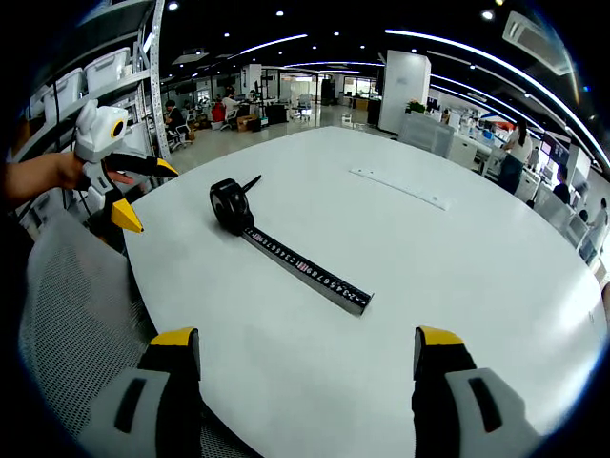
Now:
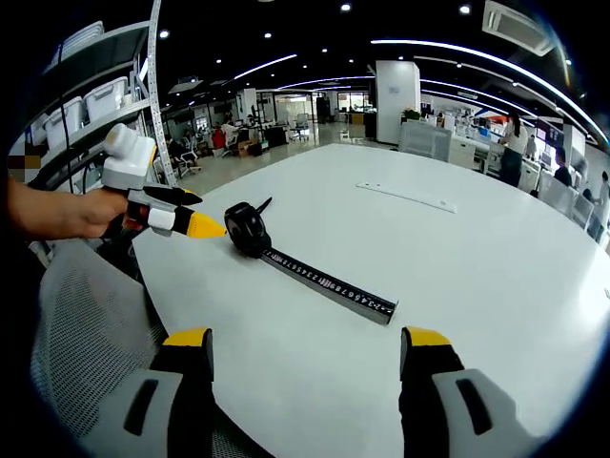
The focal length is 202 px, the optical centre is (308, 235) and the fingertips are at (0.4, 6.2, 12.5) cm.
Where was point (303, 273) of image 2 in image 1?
[282, 255]
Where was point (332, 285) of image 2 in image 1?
[308, 270]
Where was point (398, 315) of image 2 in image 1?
[372, 307]
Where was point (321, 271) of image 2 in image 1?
[299, 254]
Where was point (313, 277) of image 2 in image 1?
[290, 259]
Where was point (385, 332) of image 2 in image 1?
[359, 323]
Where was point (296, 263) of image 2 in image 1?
[276, 244]
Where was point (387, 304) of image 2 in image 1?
[362, 295]
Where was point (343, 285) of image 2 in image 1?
[320, 271]
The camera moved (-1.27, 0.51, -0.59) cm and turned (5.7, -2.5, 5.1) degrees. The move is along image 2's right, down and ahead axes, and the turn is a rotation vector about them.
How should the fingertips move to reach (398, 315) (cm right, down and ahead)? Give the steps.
Match in image 1: (372, 307)
Lens distortion: too large to triangulate
Depth ≈ 22.9 cm
Right of the camera ≈ 11.8 cm
Down from the camera ≈ 10.3 cm
Offset = (right, down, depth) − fingertips = (11.8, 10.3, 22.9) − (0.4, 6.2, 12.5) = (11.4, 4.1, 10.4) cm
Would closing now pinch that exact spot? no
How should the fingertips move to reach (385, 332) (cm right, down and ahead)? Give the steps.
Match in image 1: (359, 323)
Lens distortion: too large to triangulate
Depth ≈ 21.2 cm
Right of the camera ≈ 9.4 cm
Down from the camera ≈ 11.7 cm
Offset = (right, down, depth) − fingertips = (9.4, 11.7, 21.2) − (0.4, 6.2, 12.5) = (9.0, 5.5, 8.7) cm
Would closing now pinch that exact spot? no
